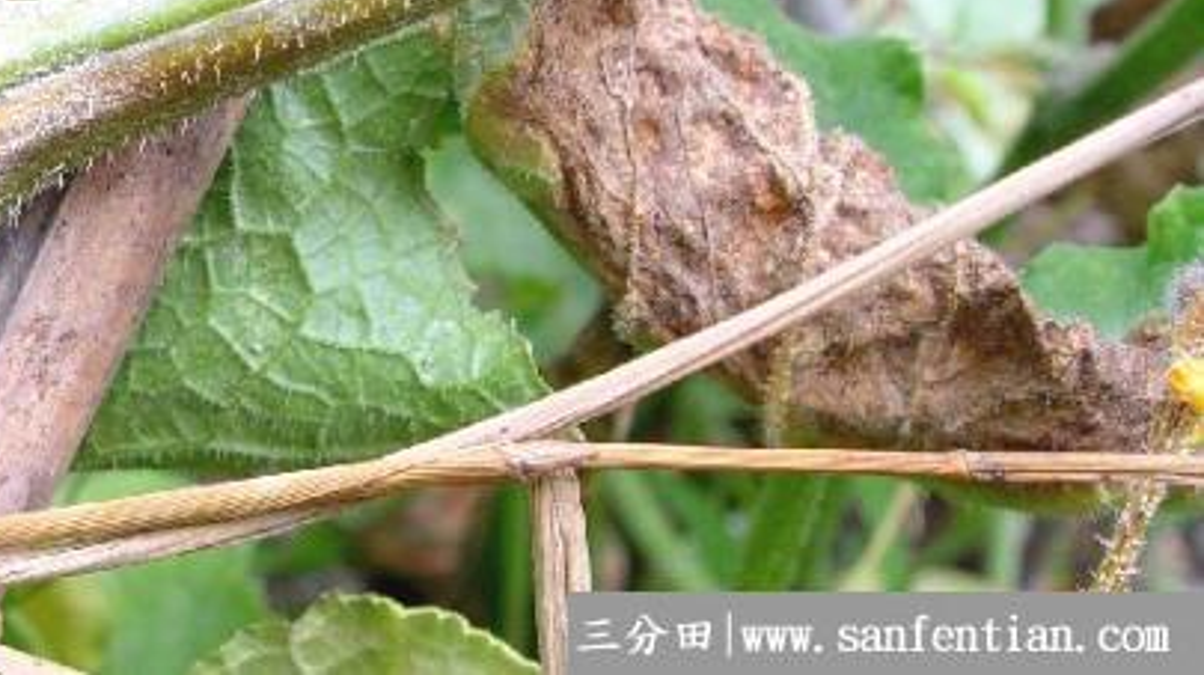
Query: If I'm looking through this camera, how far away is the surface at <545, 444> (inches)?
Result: I'd say 11.2 inches.
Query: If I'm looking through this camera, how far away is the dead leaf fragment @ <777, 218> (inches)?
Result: I'd say 12.3 inches.
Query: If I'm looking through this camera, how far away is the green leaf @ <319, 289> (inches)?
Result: I'd say 12.8 inches.
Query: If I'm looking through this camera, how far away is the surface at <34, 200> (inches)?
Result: I'd say 11.7 inches.
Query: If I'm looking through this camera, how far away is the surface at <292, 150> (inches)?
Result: I'd say 12.7 inches.
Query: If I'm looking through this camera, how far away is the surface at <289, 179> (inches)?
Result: I'd say 12.7 inches.
